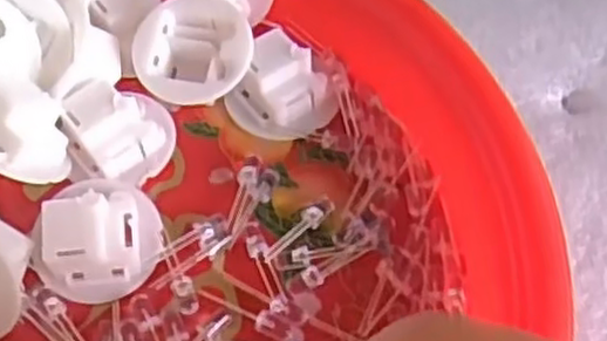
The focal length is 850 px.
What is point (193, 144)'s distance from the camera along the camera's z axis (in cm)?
23.6

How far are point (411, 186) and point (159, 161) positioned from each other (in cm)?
6.8

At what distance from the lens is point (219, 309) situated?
208 mm

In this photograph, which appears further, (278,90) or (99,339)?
(278,90)

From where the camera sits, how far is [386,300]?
20.8cm

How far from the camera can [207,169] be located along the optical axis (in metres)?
0.23

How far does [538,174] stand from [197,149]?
91mm

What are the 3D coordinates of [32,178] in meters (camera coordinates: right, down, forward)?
(-0.069, 0.002, 0.214)

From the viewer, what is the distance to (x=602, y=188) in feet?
0.75

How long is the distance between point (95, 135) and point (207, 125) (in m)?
0.03

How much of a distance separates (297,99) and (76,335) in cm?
8.6

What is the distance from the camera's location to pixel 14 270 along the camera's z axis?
19.9cm

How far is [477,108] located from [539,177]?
0.079 feet

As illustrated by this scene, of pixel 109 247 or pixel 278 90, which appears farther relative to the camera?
pixel 278 90

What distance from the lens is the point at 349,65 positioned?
9.73 inches

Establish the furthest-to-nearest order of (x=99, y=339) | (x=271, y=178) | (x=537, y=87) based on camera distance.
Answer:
(x=537, y=87)
(x=271, y=178)
(x=99, y=339)

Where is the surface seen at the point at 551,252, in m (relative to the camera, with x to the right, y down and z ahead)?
(0.054, 0.018, 0.189)

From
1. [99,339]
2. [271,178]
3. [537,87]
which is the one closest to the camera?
[99,339]

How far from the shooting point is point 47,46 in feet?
0.77

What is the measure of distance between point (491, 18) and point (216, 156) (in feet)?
0.31

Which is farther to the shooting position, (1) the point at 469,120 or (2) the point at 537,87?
(2) the point at 537,87

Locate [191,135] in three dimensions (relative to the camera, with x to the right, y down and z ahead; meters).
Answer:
(-0.031, -0.010, 0.238)

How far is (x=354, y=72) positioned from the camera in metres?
0.25
